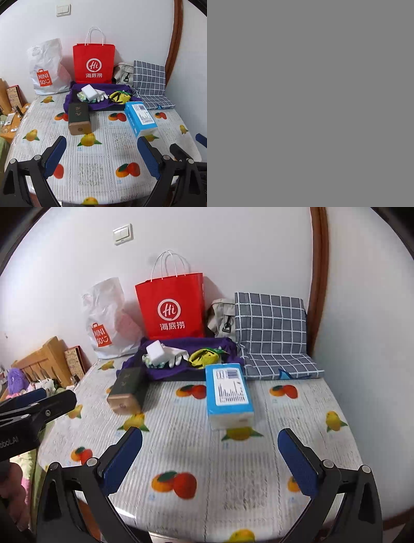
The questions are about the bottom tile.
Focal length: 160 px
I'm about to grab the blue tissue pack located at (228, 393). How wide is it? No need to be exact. 9 centimetres
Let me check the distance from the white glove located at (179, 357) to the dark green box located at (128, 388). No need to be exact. 22 centimetres
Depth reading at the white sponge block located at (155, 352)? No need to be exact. 47 centimetres
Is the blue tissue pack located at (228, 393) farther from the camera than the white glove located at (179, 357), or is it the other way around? the white glove
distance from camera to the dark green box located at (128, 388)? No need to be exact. 35 centimetres
